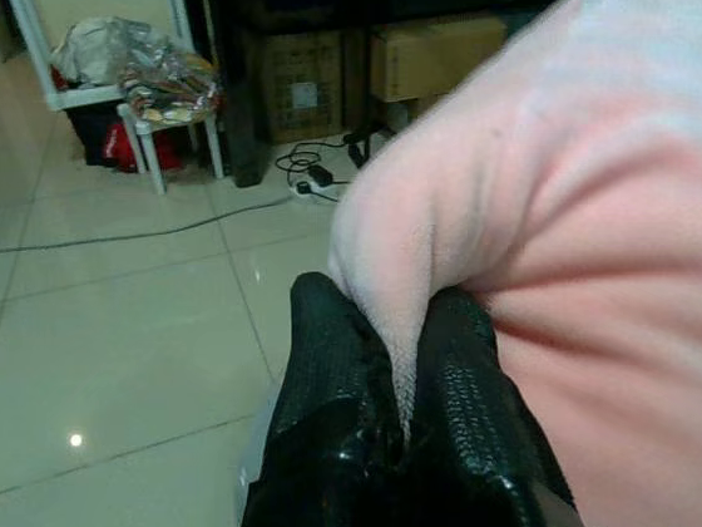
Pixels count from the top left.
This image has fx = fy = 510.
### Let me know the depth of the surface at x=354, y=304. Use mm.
78 millimeters.

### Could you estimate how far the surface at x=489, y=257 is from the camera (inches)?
3.5 inches.

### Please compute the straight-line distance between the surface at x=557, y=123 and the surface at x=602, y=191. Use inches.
0.6 inches.

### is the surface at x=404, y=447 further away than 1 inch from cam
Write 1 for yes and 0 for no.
1

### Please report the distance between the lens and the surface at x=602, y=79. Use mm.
101 millimeters.

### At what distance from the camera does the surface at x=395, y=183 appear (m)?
0.084 meters.

